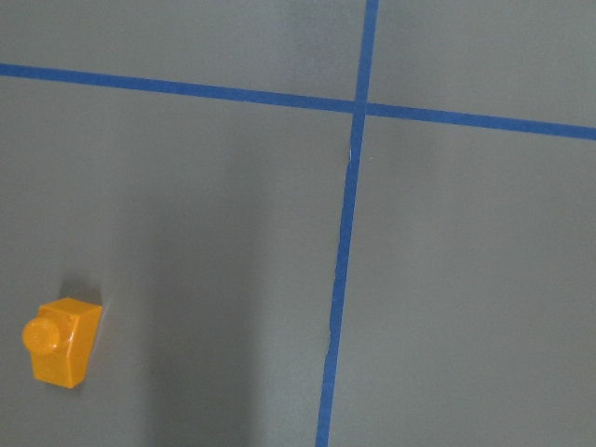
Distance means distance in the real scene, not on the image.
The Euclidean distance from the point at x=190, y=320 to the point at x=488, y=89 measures 313 millimeters.
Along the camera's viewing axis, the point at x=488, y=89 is 358 millimeters out.
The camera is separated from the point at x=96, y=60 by 358 millimeters.
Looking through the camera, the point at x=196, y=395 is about 355 millimeters away.
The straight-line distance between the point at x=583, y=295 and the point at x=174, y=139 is 364 millimeters.
